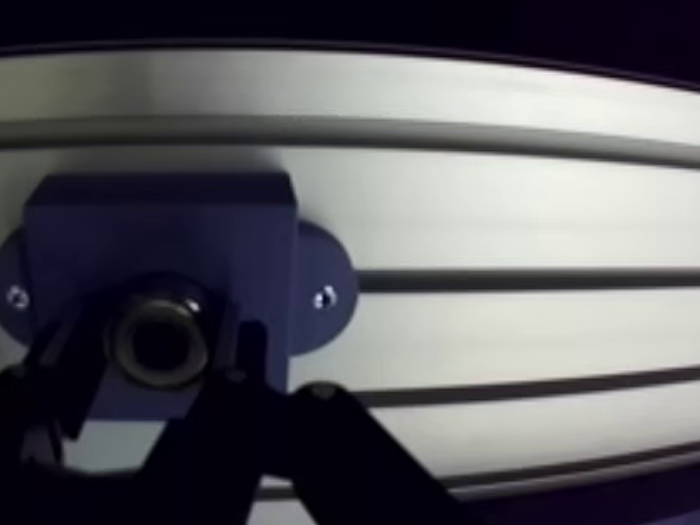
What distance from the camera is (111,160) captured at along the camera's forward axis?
0.180m

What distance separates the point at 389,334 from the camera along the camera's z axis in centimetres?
22.5

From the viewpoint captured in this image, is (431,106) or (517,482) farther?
(517,482)

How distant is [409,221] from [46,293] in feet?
0.372

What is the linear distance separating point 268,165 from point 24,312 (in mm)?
91

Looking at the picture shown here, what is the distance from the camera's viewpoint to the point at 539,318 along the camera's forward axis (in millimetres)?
233

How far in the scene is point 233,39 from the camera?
174mm

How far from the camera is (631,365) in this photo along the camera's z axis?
255 millimetres

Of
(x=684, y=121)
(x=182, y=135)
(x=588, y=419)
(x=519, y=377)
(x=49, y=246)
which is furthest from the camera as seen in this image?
(x=588, y=419)

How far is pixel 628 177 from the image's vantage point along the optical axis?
21.4cm

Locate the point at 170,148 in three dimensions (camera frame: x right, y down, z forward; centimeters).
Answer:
(-5.2, -3.3, 18.2)

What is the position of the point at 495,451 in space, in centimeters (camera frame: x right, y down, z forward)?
(6.3, 8.0, 26.3)

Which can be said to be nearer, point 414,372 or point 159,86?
point 159,86

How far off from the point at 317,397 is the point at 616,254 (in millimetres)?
150

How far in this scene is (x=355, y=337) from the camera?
8.77 inches

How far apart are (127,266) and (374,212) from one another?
78 mm

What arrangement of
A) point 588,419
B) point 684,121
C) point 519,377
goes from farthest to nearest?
1. point 588,419
2. point 519,377
3. point 684,121

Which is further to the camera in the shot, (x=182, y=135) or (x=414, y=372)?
(x=414, y=372)

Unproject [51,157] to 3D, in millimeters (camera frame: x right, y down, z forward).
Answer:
(-88, -32, 176)

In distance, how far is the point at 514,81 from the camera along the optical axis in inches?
7.52

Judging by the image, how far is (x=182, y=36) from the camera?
0.560 feet

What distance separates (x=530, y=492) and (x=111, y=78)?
24.8cm

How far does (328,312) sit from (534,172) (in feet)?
0.268
